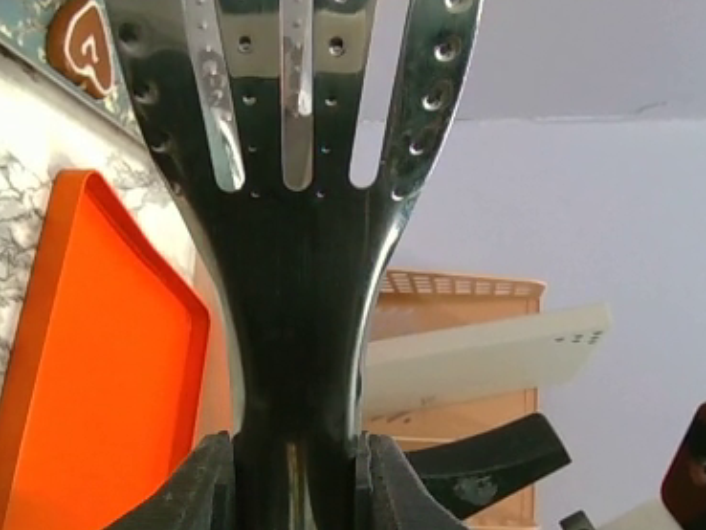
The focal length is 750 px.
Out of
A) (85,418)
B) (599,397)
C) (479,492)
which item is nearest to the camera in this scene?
(479,492)

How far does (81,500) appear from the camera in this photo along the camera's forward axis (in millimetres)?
382

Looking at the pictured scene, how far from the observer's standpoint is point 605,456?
820mm

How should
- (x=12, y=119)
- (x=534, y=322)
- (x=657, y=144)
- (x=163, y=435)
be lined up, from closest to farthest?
(x=12, y=119), (x=163, y=435), (x=534, y=322), (x=657, y=144)

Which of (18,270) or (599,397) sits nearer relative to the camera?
(18,270)

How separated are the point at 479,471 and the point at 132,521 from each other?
0.169 meters

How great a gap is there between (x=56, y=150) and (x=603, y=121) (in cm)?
76.9

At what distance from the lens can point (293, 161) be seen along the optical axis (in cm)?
10.1

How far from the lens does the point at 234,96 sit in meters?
0.098

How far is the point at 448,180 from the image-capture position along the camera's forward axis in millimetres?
982

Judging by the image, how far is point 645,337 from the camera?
865 millimetres

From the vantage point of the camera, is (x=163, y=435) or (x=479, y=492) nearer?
(x=479, y=492)

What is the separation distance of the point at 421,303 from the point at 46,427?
0.521 m

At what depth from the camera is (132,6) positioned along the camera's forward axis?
3.68 inches

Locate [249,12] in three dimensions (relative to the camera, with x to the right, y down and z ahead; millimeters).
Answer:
(-13, -31, 96)

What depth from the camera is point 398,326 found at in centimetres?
82.0

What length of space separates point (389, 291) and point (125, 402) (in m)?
0.431

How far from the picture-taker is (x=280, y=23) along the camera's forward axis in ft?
0.316

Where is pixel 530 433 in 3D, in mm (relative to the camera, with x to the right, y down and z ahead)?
(61, 58, 255)

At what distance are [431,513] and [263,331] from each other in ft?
0.117

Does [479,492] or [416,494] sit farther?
[479,492]

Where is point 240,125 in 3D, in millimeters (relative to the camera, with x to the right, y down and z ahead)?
(-15, -18, 99)
